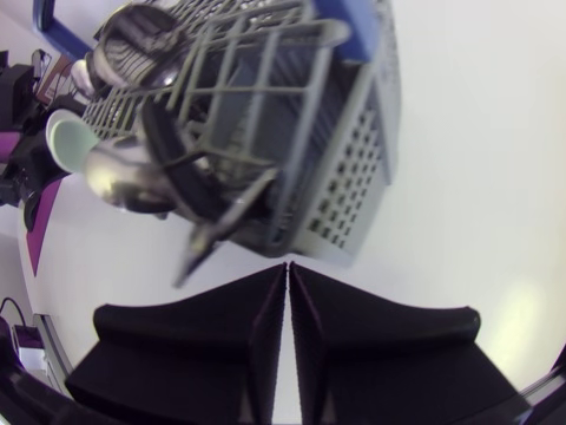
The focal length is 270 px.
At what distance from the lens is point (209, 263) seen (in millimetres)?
222

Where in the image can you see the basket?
(326, 155)

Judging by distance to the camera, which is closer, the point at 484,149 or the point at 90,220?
the point at 484,149

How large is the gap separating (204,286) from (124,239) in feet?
0.47

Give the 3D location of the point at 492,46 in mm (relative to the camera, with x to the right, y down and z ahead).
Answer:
(198, -155, 158)

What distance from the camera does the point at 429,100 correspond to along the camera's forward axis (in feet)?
0.58

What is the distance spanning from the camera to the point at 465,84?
16.5cm

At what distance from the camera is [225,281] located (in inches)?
8.29

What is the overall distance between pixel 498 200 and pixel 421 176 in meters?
0.06

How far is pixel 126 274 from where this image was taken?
0.877ft

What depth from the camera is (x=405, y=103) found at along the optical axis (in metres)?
0.18

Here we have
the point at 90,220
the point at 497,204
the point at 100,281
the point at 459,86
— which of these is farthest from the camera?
the point at 90,220

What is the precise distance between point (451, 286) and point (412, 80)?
0.16 meters

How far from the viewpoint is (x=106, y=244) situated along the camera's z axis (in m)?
0.30

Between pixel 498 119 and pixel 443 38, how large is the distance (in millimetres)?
102

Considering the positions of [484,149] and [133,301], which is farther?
[133,301]

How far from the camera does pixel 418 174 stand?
0.17 m

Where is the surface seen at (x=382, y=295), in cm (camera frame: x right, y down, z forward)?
(6.4, 5.4, 16.0)
